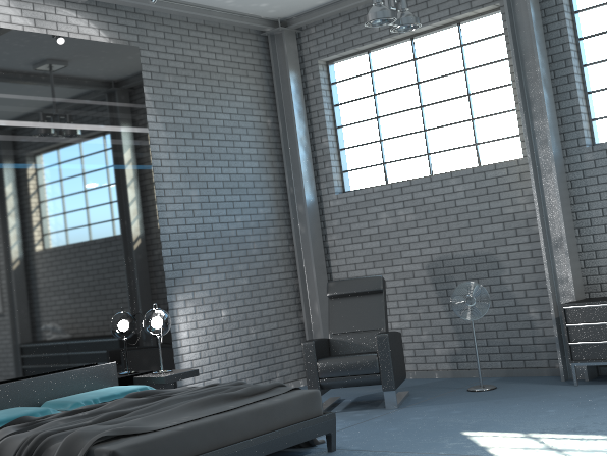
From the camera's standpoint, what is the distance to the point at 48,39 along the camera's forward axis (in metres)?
7.58

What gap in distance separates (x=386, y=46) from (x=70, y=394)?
489 cm

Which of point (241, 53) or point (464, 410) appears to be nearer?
point (464, 410)

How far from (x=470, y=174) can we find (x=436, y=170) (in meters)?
0.53

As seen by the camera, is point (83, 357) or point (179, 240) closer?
point (83, 357)

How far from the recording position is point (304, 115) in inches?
391

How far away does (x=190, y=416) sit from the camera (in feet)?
18.1

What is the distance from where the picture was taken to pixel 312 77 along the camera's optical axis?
1002 centimetres

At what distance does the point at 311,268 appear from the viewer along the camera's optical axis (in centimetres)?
987

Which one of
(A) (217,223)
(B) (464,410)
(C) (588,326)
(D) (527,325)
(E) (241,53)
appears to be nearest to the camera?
(B) (464,410)

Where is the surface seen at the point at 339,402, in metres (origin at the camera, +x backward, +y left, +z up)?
(-8.34, -0.32, -1.58)

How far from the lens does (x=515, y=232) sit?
859 cm

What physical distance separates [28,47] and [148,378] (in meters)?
2.96

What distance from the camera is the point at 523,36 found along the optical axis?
821 cm

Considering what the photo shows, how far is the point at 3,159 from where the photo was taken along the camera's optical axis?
7104 mm

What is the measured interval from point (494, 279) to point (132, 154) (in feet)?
11.9

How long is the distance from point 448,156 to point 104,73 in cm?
354

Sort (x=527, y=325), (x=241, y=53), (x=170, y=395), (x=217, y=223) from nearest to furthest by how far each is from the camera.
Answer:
(x=170, y=395)
(x=527, y=325)
(x=217, y=223)
(x=241, y=53)

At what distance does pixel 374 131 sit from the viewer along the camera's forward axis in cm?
977

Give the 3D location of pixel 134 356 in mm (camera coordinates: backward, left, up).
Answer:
(-7902, 1479, -1124)

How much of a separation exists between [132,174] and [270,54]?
8.64 ft

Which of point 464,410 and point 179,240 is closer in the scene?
point 464,410

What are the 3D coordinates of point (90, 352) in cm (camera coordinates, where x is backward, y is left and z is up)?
(-754, 179, -104)
